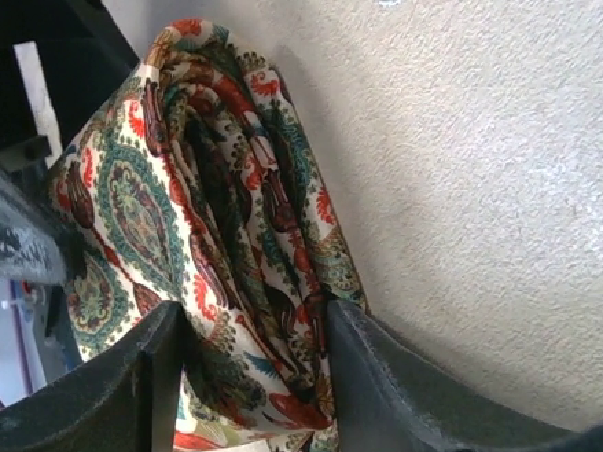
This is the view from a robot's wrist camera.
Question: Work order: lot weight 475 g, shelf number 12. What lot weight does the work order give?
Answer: 475 g

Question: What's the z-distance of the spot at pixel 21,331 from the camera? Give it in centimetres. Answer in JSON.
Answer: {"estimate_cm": 50.5}

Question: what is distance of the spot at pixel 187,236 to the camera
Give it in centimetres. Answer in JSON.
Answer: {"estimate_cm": 12.9}

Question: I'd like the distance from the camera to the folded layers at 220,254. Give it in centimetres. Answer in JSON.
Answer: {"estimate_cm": 13.1}

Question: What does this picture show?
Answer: A close-up of a bunched, patterned cloth held between two dark gripper fingers beside a pale, speckled surface.

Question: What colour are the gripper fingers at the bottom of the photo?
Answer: They are dark grey to black.

